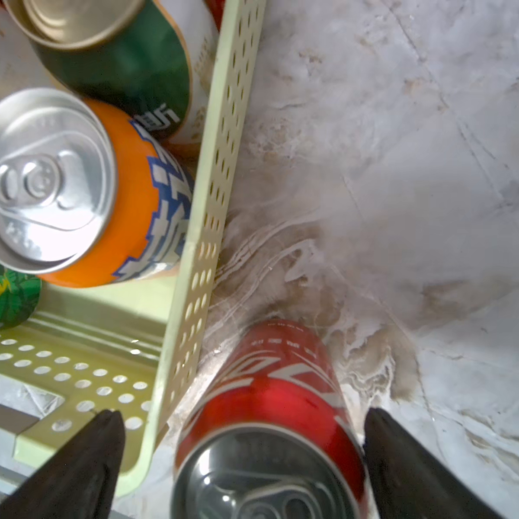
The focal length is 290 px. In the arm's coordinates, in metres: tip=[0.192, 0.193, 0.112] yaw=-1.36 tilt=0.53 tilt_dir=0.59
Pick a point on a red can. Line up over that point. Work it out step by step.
Red can: at (268, 458)
Where the gripper would land: (245, 424)
Gap right in the image ≈ 0.009 m
Gap up in the image ≈ -0.001 m
Image right, in the arm's axes = (cos(yaw), sin(yaw)) = (cos(-1.36), sin(-1.36)) = (0.209, -0.978)
Image up, in the arm's axes = (-sin(yaw), cos(yaw)) = (0.978, 0.209)
Move = gap right * image right + gap up * image up = 0.009 * (0.209, -0.978) + (-0.001) * (0.978, 0.209) = (0.001, -0.009) m
New position = tip + move = (0.192, 0.193) + (0.001, -0.009) = (0.193, 0.184) m
Length of the move = sqrt(0.001^2 + (-0.009)^2) = 0.009 m
Lined up before the move (within 0.02 m)? 0.009 < 0.02, so yes
